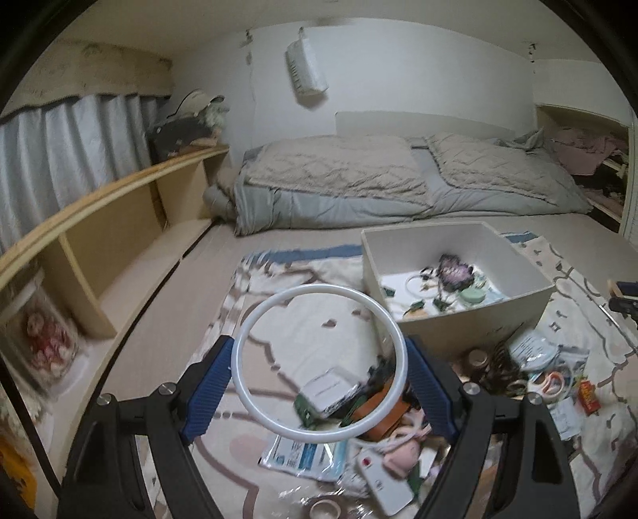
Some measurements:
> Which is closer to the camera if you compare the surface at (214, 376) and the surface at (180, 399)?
the surface at (180, 399)
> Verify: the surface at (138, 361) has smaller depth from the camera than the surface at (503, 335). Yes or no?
no
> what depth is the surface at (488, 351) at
~30.4 cm
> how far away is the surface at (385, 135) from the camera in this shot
~100.5 cm
